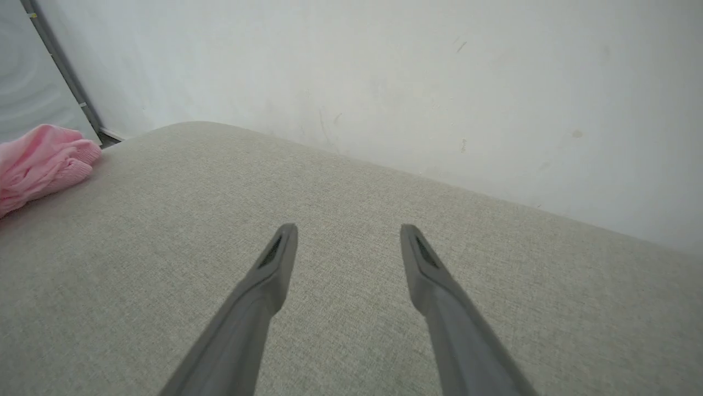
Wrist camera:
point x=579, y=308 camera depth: 6.7 inches
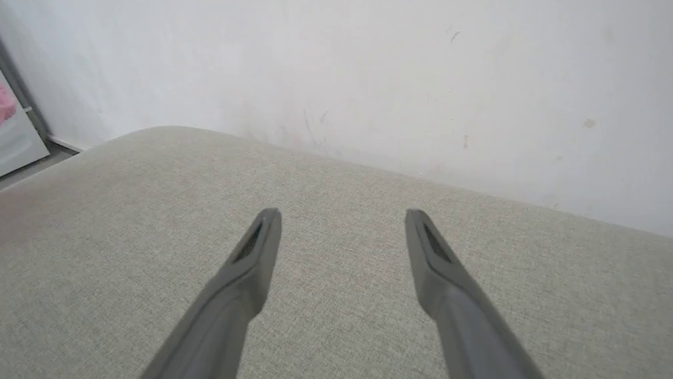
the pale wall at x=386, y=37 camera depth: 15.7 inches
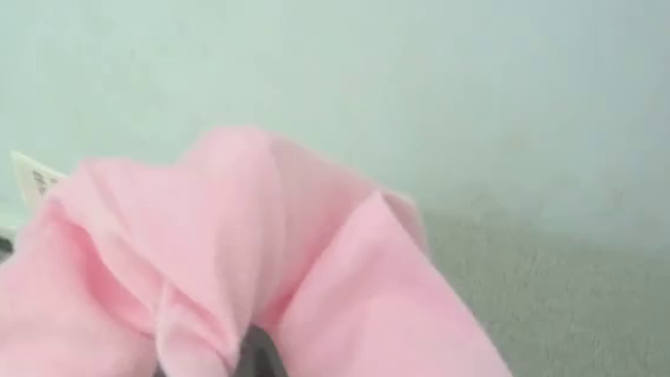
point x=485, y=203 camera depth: 22.1 inches
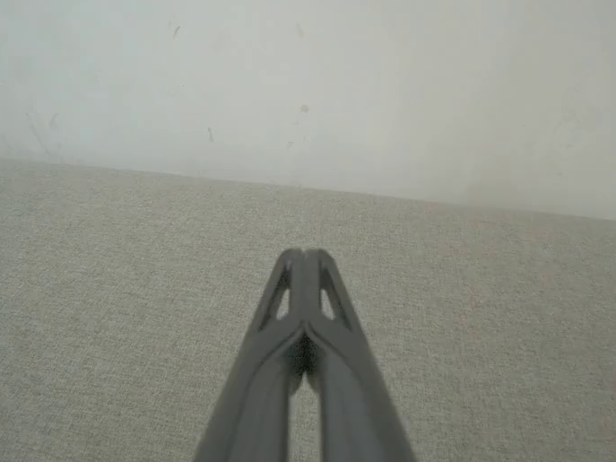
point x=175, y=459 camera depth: 8.5 inches
